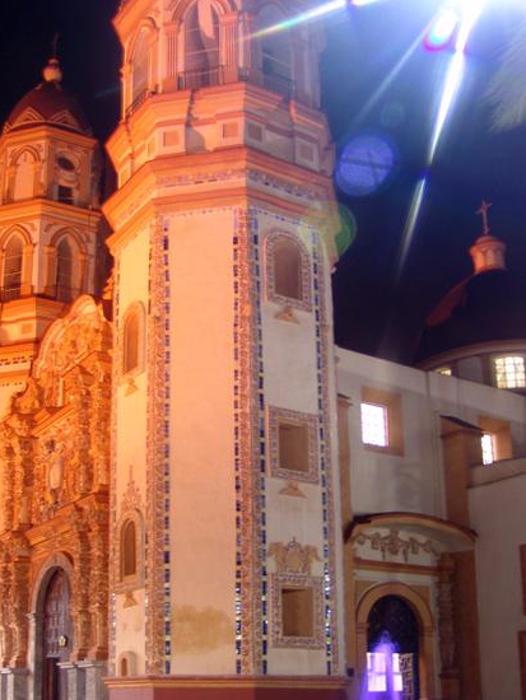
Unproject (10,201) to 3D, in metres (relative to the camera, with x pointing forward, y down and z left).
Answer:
(34.35, -4.58, 7.79)

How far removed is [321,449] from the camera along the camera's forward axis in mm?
22045

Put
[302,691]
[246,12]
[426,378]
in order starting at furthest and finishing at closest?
[426,378] → [246,12] → [302,691]

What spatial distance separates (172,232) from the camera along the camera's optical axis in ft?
74.2

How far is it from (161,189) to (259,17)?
476 centimetres

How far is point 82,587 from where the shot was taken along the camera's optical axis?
24987mm

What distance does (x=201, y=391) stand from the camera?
2141 centimetres

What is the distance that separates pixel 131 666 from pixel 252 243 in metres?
8.49

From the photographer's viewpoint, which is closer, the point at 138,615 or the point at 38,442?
the point at 138,615

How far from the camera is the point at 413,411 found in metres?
28.4

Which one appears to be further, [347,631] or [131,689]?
[347,631]

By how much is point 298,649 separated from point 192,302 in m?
6.92

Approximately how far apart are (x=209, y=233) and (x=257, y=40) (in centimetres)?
493

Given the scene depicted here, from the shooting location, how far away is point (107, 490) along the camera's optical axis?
24.5m

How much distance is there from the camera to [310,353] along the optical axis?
74.2ft

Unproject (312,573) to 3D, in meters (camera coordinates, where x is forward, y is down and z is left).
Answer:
(21.04, 4.19, -0.93)

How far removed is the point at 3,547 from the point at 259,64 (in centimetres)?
1439

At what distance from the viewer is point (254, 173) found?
75.1ft

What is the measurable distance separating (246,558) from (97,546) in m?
5.29

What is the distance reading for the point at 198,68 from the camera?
957 inches

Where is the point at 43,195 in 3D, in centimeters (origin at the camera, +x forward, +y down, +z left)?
(3391, -472, 667)

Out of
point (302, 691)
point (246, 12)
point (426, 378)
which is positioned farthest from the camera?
point (426, 378)

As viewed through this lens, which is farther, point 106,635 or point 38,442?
point 38,442
